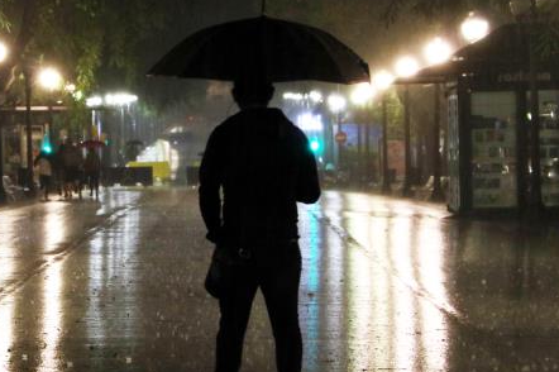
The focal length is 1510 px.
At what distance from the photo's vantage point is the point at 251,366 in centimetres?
1052

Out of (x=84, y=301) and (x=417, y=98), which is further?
(x=417, y=98)

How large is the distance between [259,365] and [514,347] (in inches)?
83.7

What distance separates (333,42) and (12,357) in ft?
12.1

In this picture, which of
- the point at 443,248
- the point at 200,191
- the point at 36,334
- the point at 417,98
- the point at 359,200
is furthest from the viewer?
the point at 417,98

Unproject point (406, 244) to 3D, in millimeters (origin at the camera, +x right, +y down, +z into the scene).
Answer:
(1971, 914, 23558)

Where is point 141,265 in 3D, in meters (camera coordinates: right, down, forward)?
(-1.81, 1.03, 19.67)

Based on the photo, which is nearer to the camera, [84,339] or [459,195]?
[84,339]

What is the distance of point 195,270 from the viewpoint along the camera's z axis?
18846mm

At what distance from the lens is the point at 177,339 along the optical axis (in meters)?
12.0

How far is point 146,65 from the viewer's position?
54.9 metres

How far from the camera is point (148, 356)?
11.0m

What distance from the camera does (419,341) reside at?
1184 centimetres

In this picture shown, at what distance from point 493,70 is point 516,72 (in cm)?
48

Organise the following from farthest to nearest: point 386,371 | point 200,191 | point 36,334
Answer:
1. point 36,334
2. point 386,371
3. point 200,191

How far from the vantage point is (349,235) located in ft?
85.2

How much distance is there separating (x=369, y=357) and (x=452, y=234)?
1588 centimetres

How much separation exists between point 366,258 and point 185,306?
6360 mm

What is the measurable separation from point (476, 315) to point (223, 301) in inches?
241

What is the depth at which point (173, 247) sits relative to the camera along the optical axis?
2325cm

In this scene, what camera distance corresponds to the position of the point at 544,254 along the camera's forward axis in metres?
21.5

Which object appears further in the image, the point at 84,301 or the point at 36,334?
the point at 84,301

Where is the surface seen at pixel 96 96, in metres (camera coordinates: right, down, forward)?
(-9.44, -4.61, 77.97)
